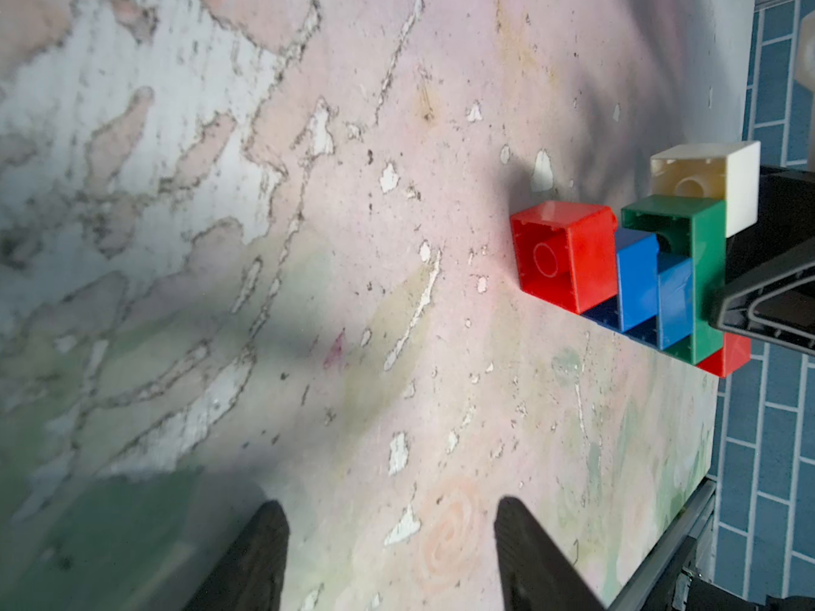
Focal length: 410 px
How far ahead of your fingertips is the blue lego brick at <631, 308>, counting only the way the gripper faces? Around 3 inches forward.
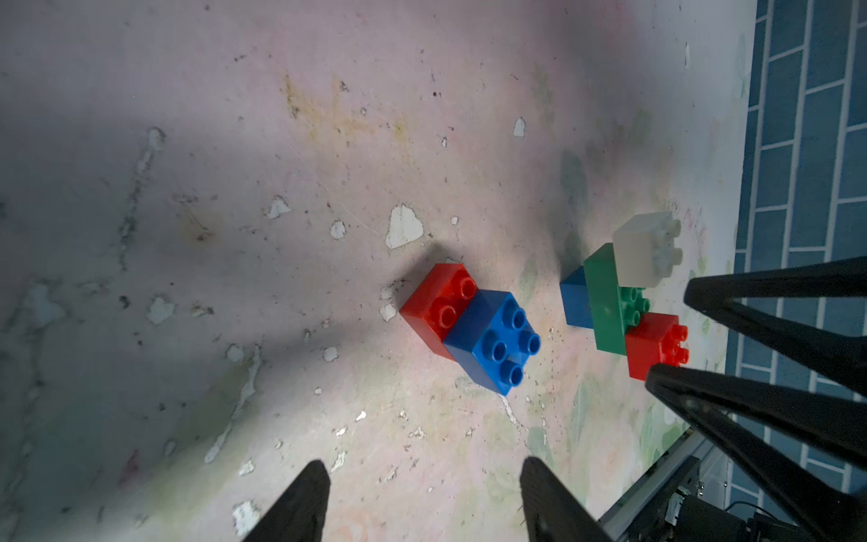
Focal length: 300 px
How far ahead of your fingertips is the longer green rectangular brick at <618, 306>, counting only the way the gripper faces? Around 4 inches forward.
